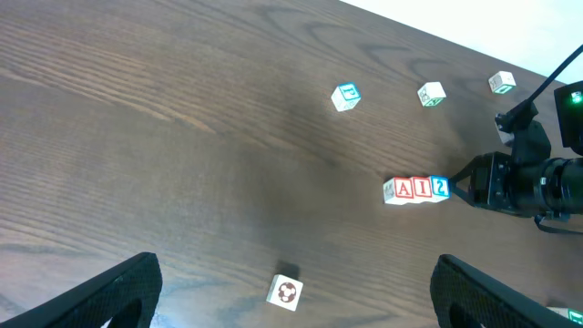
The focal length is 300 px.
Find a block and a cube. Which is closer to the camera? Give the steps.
Block: at (286, 287), depth: about 32.8 cm
Cube: at (501, 81), depth: about 55.7 cm
Comparison: 32.8 < 55.7
Closer to the camera: block
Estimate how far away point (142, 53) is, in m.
0.425
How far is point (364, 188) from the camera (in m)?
0.431
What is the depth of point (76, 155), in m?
0.354
